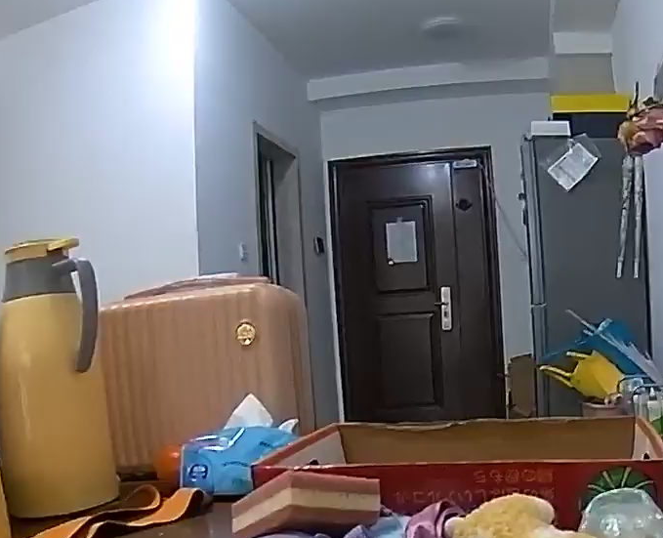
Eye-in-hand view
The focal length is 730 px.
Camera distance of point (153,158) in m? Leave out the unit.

3.36

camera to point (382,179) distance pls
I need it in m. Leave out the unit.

5.42

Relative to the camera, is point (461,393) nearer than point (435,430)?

No.

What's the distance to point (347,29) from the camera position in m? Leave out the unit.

4.40

